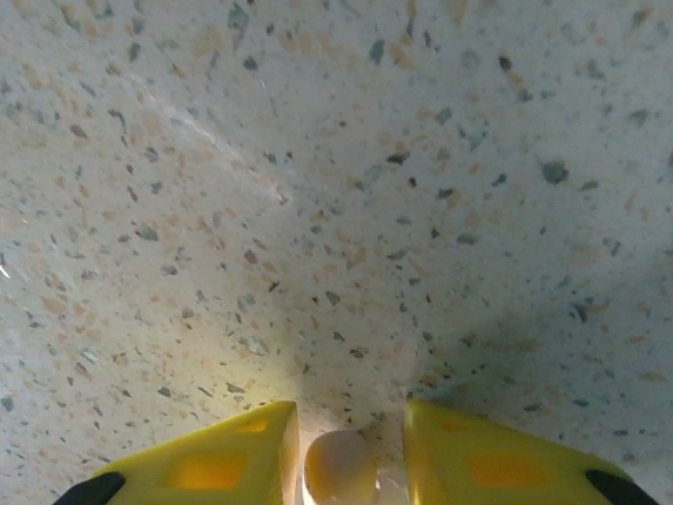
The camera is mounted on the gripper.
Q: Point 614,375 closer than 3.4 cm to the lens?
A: No
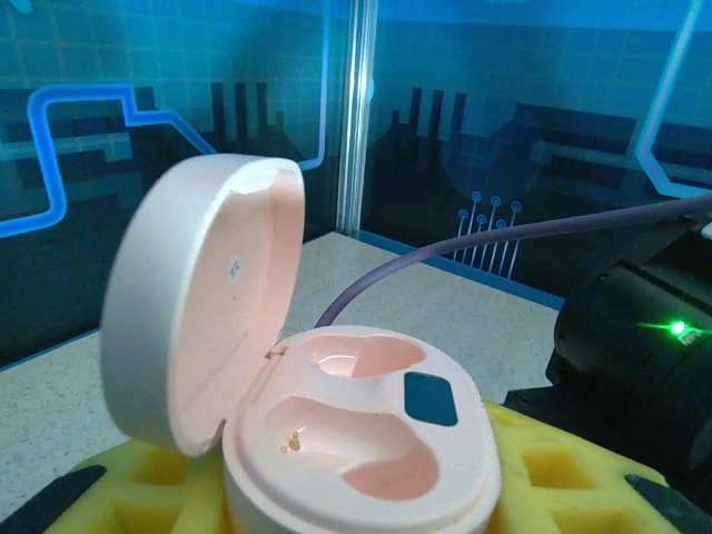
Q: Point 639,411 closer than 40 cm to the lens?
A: Yes
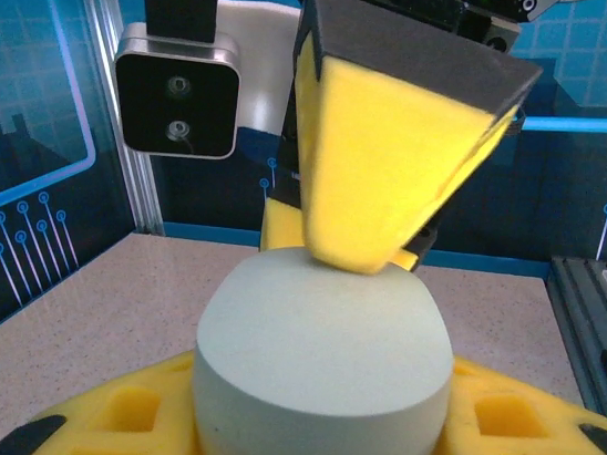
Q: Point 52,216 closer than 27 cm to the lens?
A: No
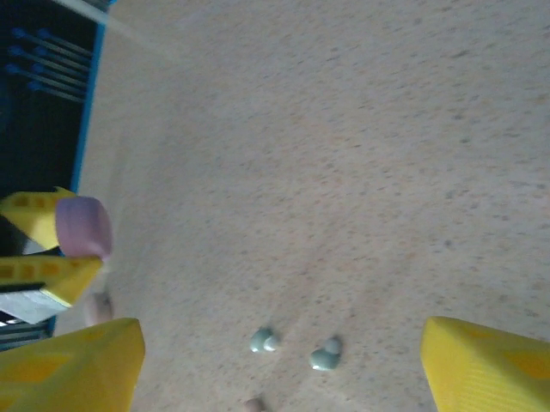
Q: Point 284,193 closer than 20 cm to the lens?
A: No
